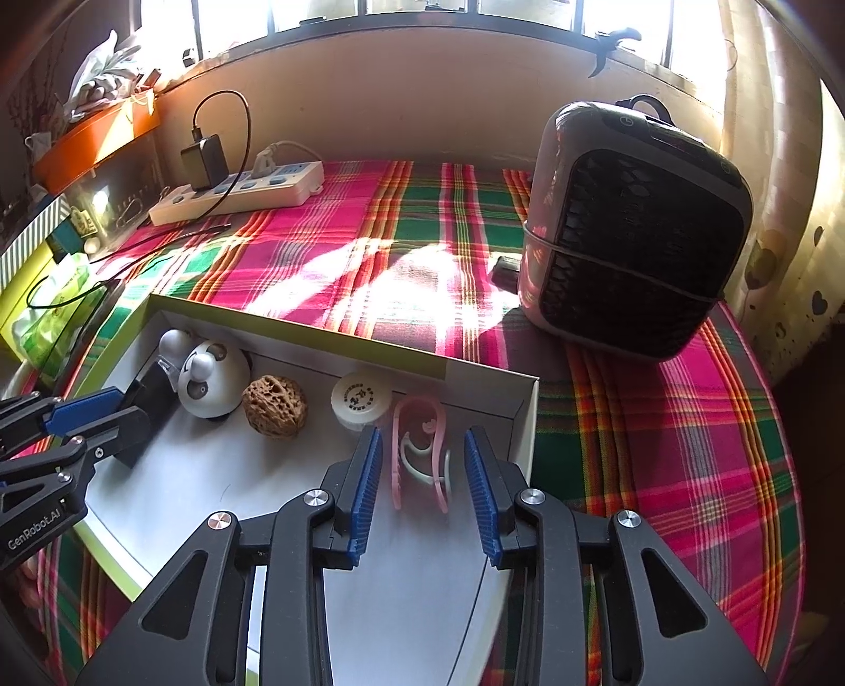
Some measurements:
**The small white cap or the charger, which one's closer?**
the small white cap

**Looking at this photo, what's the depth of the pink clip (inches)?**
5.2 inches

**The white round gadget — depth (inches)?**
5.5 inches

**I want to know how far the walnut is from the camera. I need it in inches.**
5.0 inches

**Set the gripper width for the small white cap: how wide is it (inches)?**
1.0 inches

